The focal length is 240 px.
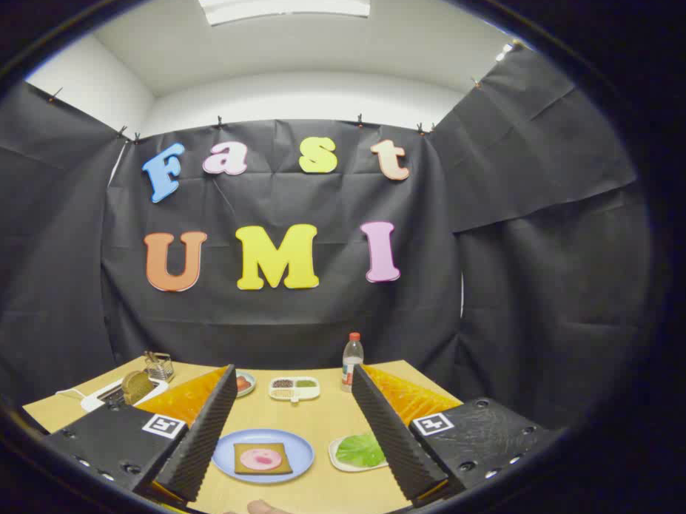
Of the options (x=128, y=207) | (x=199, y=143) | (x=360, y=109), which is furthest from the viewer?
(x=360, y=109)

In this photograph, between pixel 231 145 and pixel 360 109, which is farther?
pixel 360 109

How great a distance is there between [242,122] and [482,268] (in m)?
1.53

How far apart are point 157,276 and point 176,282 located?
0.11 meters

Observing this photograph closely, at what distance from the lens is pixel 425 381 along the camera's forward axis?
2.159 feet

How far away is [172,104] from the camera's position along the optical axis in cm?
103.3

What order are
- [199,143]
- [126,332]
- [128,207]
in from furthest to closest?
[199,143] → [128,207] → [126,332]

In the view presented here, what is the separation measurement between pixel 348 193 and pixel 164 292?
1023mm

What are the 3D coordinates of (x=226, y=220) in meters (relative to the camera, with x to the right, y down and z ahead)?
(-0.522, -0.197, 0.975)

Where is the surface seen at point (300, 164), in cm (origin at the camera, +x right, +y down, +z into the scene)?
(-19.2, -52.8, 109.0)

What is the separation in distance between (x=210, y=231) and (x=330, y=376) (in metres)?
0.87

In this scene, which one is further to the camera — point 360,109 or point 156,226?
point 360,109

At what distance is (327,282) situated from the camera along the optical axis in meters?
1.03

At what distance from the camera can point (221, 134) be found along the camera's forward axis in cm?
103.5

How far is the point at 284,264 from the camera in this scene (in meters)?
1.00

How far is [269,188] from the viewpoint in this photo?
40.79 inches

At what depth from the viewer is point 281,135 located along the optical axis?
1.09m

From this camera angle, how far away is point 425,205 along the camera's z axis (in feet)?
3.82

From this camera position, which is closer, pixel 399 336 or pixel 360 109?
pixel 399 336

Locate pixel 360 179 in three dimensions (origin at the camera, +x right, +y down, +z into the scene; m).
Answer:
(0.100, -0.443, 1.137)

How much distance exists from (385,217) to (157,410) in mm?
1143

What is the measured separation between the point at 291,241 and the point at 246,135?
742 millimetres

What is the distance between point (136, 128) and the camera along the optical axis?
3.068 feet
